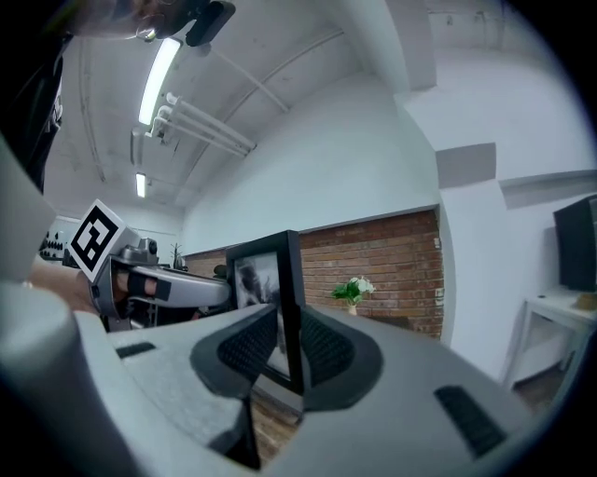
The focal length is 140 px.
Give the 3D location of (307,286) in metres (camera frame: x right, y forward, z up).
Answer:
(0.144, 1.193, -0.413)

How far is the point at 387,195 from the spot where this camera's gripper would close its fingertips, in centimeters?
95.2

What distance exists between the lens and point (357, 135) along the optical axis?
89.9cm

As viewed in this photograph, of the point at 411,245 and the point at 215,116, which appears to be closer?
the point at 411,245

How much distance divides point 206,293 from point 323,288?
1.089 metres

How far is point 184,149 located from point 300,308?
3304 mm

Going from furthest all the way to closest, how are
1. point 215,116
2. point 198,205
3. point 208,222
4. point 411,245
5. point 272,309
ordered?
point 198,205 > point 208,222 > point 215,116 > point 411,245 > point 272,309

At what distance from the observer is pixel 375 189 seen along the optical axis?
807mm

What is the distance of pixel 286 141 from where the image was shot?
139.1 cm

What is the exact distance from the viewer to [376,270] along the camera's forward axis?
871 mm

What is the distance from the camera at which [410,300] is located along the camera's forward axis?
2.292 ft

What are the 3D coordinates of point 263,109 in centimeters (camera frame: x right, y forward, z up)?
(-36.7, 147.8, 175.7)

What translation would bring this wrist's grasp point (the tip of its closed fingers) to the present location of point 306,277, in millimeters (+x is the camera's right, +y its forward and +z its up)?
(144, 1106, -280)

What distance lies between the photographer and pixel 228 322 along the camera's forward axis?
0.071 metres

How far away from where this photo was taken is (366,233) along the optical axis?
37.21 inches

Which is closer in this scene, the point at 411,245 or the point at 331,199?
the point at 411,245

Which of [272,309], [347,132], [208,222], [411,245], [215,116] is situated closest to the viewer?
[272,309]

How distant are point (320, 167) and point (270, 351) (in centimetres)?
124.1

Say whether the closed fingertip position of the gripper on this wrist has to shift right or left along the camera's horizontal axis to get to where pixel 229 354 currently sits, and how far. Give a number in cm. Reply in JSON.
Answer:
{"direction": "left", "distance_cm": 2.2}

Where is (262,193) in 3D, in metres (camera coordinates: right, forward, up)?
(-0.319, 1.526, 0.522)

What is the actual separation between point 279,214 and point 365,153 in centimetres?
88.6

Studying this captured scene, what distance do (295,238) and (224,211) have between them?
2281mm

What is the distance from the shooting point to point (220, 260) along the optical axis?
2278 millimetres

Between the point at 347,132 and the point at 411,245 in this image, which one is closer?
the point at 411,245

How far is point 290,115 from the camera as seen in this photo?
1.421m

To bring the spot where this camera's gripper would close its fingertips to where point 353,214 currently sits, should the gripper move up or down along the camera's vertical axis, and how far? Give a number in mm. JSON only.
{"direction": "up", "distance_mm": 219}

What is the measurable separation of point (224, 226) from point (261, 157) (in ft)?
3.710
